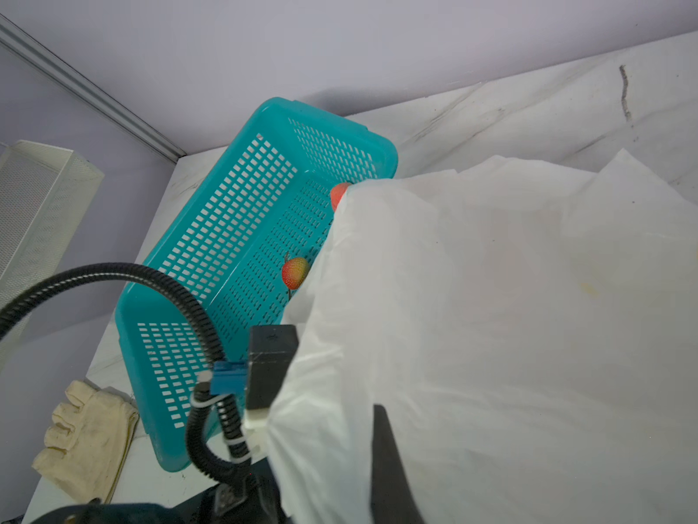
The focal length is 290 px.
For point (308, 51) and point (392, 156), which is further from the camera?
point (308, 51)

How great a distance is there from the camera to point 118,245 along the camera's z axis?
0.663 meters

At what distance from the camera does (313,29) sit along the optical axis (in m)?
0.387

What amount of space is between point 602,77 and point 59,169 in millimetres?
821

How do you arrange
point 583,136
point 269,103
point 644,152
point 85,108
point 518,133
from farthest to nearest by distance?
point 85,108 → point 269,103 → point 518,133 → point 583,136 → point 644,152

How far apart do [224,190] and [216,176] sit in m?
0.021

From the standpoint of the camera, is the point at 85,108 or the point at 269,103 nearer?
the point at 269,103

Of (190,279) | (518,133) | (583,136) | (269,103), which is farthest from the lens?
(190,279)

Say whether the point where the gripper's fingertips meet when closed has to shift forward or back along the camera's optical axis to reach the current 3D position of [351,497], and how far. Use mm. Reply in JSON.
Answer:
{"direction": "back", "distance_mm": 34}

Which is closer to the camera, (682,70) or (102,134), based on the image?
(682,70)

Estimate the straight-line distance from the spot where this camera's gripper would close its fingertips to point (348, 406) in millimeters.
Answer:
14

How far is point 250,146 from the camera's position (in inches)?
16.51

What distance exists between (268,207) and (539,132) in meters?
0.377

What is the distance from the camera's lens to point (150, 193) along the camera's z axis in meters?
0.712

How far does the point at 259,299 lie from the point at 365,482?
1.223ft

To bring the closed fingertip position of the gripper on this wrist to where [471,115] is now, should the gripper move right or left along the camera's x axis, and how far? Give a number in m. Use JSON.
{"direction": "right", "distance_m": 0.154}

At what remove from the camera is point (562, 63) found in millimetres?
344

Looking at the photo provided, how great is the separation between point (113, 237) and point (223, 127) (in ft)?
1.066

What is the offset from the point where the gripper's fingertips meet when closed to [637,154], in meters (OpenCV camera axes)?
(0.271, -0.143, 0.166)

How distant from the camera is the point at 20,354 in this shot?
1.816ft

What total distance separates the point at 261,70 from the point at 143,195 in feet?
1.418

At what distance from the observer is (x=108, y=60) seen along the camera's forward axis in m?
0.527

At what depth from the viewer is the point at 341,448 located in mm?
97

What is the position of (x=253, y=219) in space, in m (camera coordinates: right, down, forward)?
(-0.147, -0.063, 0.463)

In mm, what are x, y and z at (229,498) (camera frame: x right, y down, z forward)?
(-70, 130, 181)

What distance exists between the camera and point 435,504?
156 millimetres

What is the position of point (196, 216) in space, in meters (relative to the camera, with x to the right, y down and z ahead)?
(-0.211, -0.060, 0.421)
